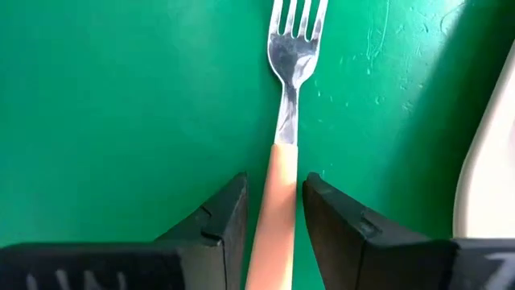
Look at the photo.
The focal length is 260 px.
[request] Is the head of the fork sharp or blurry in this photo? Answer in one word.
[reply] Sharp
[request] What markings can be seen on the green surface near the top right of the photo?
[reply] The green surface has faint scratches and small scuff marks.
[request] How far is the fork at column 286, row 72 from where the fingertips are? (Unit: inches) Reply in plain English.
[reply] 1.9 in.
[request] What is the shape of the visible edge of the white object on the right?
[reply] Smooth and curved
